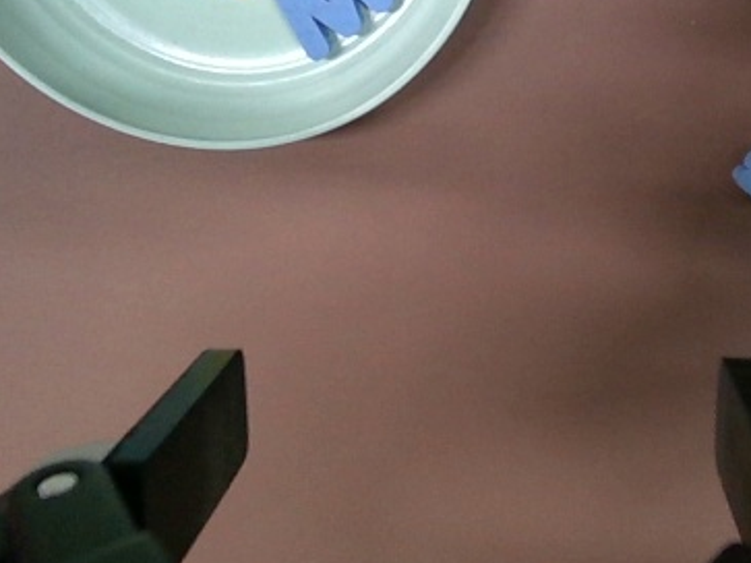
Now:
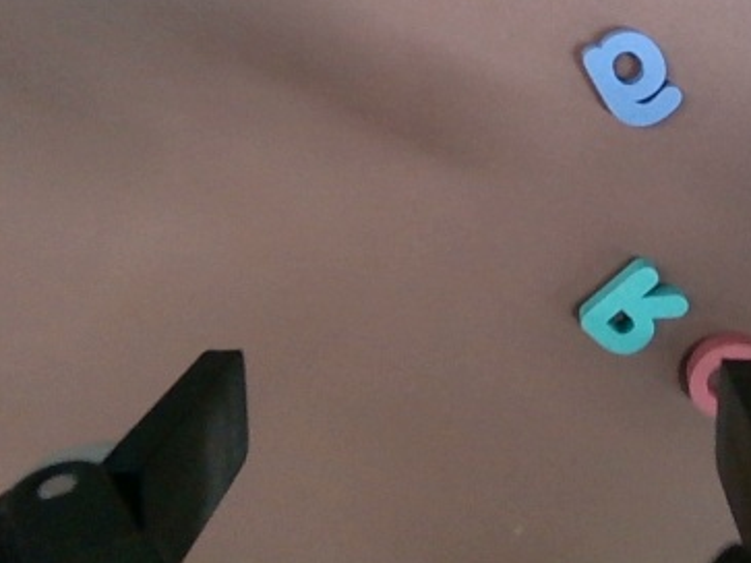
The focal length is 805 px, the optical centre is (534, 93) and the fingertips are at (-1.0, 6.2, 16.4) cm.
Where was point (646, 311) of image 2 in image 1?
out of view
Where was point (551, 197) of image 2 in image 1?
[746, 287]
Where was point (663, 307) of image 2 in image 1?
out of view
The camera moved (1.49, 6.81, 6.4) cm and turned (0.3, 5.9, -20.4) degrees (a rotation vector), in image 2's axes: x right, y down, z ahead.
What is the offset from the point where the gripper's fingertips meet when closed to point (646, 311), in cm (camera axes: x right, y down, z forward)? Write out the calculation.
Match in image 1: out of view, so can't triangulate
Depth by eye ≈ 28.6 cm
Right of the camera = (x - centre x) · depth / focal length = (646 - 534) · 28.6 / 805 = 4.0 cm
Down from the camera = (y - centre y) · depth / focal length = (311 - 93) · 28.6 / 805 = 7.7 cm
Offset = (right, down, depth) - fingertips = (4.0, 7.7, 28.6) - (-1.0, 6.2, 16.4) = (5.0, 1.5, 12.2) cm
Between the fingers? no
